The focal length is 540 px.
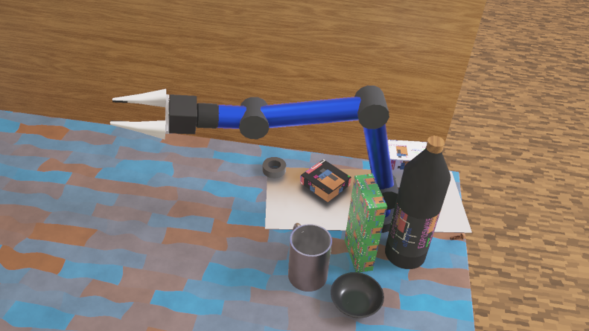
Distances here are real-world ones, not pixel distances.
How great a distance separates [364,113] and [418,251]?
1.036 ft

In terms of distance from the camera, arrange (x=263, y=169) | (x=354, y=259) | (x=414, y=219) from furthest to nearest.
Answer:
(x=263, y=169)
(x=354, y=259)
(x=414, y=219)

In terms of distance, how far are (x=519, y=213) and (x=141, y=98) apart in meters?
1.902

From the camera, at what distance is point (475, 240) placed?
7.418ft

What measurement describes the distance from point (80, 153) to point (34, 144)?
12.4cm

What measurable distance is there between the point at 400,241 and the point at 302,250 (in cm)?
20.0

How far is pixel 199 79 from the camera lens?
1.666 meters

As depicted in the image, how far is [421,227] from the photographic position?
104.9cm

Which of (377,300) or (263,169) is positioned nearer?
(377,300)

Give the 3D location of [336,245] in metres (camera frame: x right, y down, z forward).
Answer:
(0.092, 0.172, 1.177)

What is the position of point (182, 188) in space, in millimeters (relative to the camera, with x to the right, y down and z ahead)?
(-264, 54, 1285)

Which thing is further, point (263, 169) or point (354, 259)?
point (263, 169)

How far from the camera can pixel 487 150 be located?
270.4 cm

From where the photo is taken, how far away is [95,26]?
5.251 ft

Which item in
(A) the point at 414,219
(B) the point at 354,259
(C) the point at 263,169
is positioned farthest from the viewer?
(C) the point at 263,169

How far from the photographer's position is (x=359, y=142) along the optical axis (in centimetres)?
173.0

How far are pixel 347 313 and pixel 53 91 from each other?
1.286 m

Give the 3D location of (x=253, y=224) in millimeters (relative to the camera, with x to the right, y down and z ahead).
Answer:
(-91, 131, 1212)

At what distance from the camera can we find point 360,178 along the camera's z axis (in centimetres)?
105.3

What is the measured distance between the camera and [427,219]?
1.035 metres

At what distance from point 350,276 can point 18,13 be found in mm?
1254

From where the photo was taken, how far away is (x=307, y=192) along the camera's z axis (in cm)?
129.1
